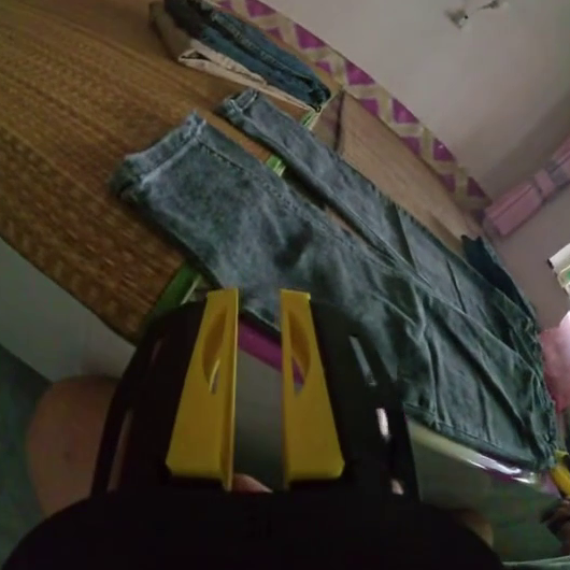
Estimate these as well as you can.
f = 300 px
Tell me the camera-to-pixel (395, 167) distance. 1182 mm
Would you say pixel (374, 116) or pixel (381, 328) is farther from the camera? pixel (374, 116)
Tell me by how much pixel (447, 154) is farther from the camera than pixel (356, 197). 1643 mm
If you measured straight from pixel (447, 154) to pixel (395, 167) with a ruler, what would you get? 1569 mm
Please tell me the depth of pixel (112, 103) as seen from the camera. 290 mm
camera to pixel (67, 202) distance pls 199 mm
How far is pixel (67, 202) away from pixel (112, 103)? 180 mm
